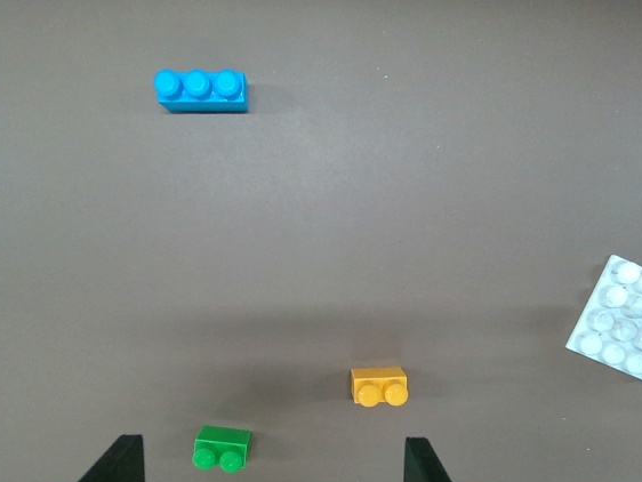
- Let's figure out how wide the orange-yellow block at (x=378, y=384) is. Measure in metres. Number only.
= 0.046
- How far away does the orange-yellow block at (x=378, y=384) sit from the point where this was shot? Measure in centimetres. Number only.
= 51.8
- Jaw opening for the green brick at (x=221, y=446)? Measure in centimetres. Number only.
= 6.4
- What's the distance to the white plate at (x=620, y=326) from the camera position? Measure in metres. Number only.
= 0.534
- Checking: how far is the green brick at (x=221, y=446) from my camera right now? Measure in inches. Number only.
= 20.8
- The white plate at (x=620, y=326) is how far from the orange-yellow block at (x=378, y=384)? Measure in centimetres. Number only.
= 30.6
